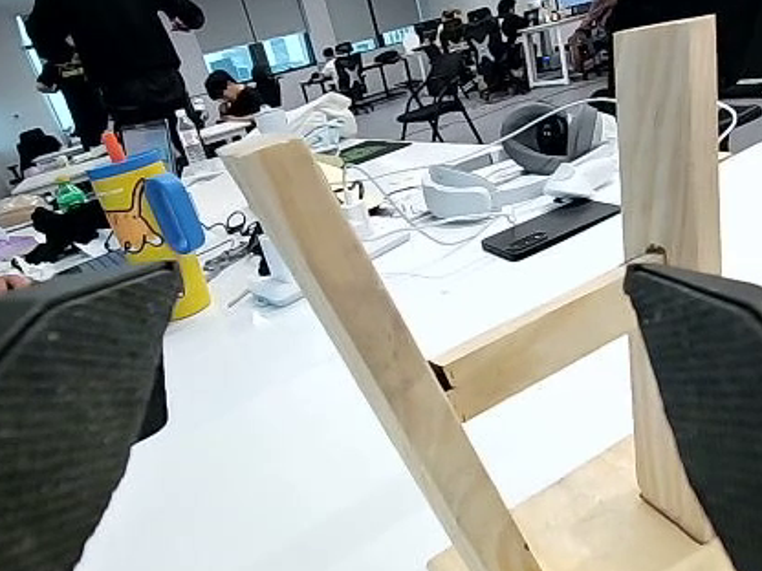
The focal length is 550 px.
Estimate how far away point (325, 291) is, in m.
0.164
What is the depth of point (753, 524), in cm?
6.3
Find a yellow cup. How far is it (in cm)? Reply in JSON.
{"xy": [147, 204], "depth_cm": 65.8}
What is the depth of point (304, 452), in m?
0.394
